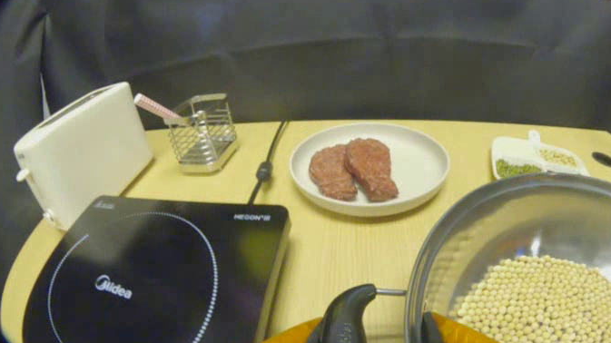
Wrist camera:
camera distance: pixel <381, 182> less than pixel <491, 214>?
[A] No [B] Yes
[A] No
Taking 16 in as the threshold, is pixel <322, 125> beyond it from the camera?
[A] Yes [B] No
[A] Yes
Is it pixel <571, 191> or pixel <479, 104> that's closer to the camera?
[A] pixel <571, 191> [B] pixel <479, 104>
[A] pixel <571, 191>
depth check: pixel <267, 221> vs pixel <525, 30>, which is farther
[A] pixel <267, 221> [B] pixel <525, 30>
[B] pixel <525, 30>
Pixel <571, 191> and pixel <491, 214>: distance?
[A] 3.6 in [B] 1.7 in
[A] 3.6 in
